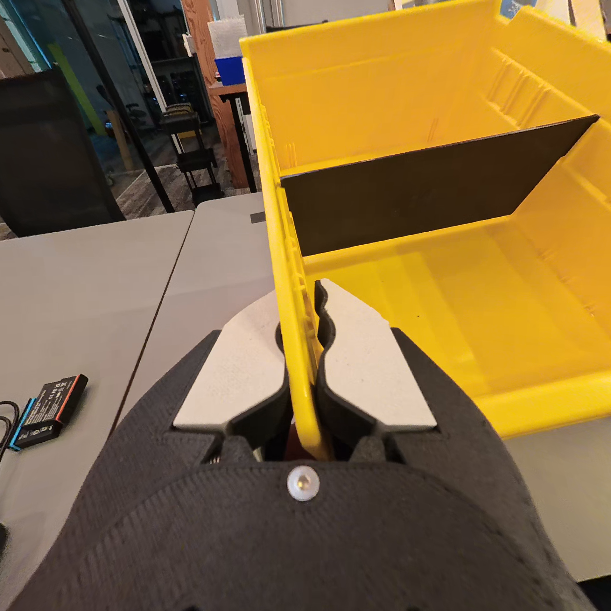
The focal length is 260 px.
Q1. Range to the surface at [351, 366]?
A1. 0.079 m

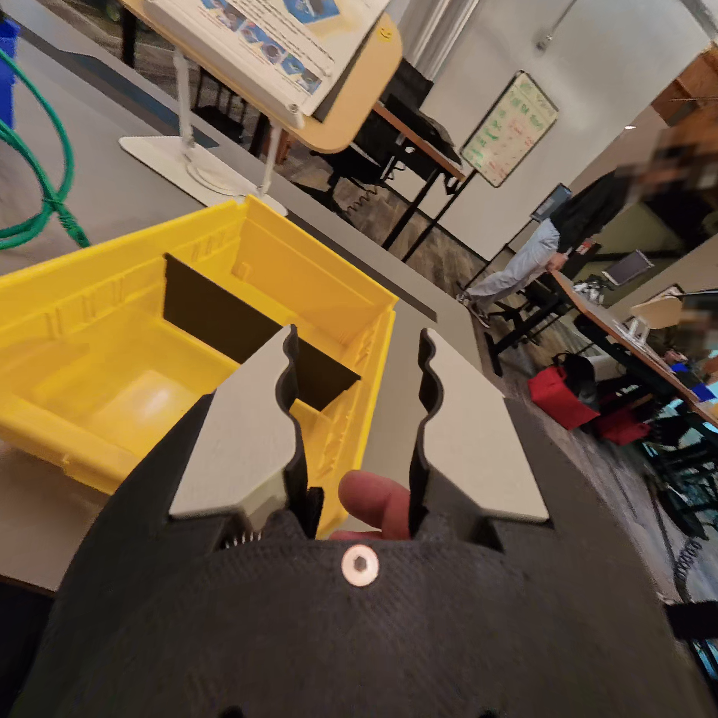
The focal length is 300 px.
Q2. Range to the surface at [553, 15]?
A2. 3.096 m

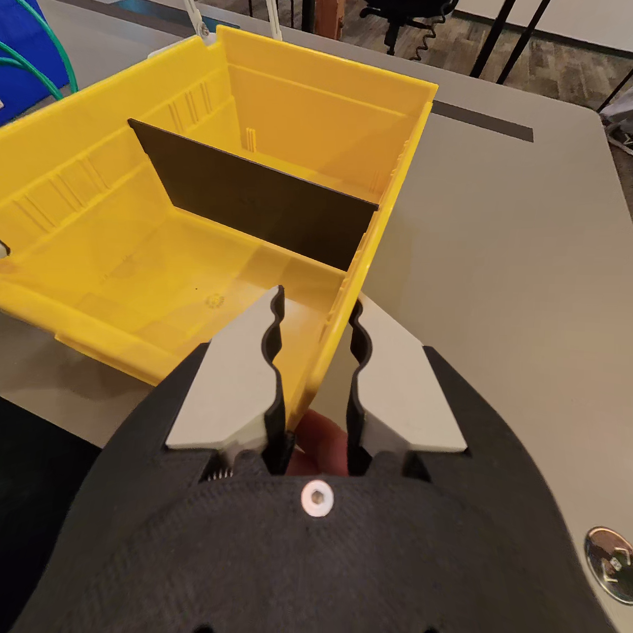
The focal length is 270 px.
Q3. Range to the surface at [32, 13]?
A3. 0.246 m

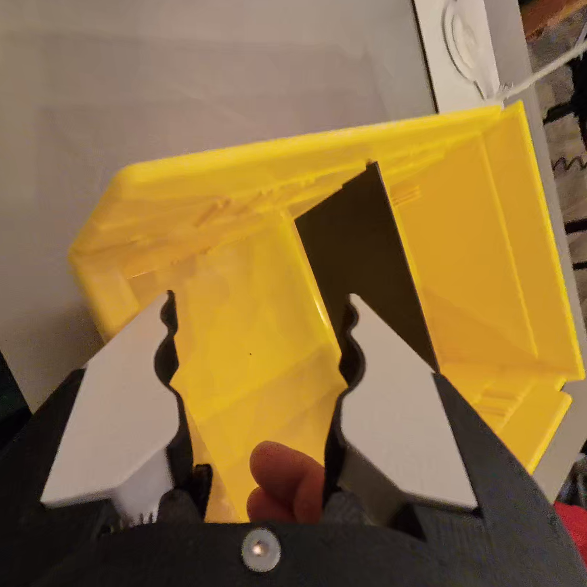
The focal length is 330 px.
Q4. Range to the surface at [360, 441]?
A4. 0.070 m

